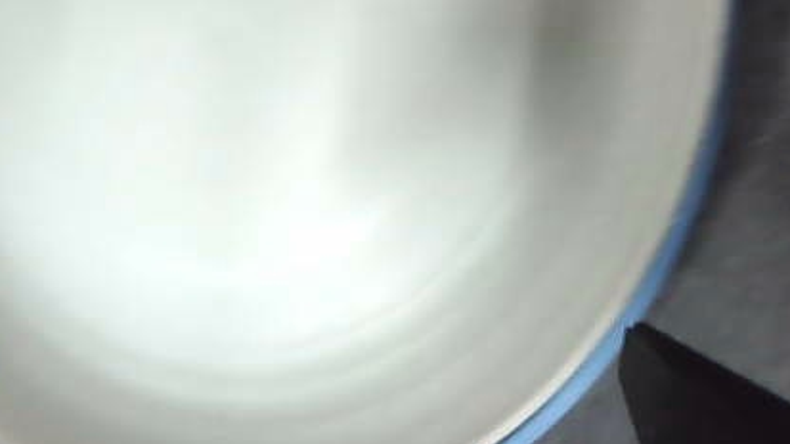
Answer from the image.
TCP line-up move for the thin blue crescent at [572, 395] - 0.046 m to the right, 0.023 m down.
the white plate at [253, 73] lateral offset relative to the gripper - 0.012 m to the left.
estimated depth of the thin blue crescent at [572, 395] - 0.150 m.
